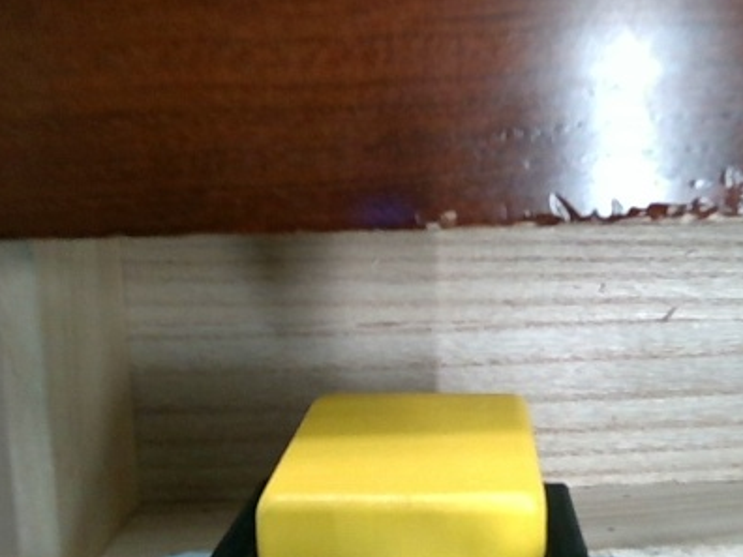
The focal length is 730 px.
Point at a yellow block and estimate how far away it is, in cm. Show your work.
Location: (400, 509)
Edges: (259, 549), (543, 549)
Size in the image = 543 - 259 = 284 px
Actual size: about 4.8 cm
Depth = focal length * actual size / size in the image = 730 * 4.8 / 284 = 12.3 cm
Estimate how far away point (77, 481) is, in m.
0.190
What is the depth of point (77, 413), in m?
0.190
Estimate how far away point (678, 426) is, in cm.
24.1
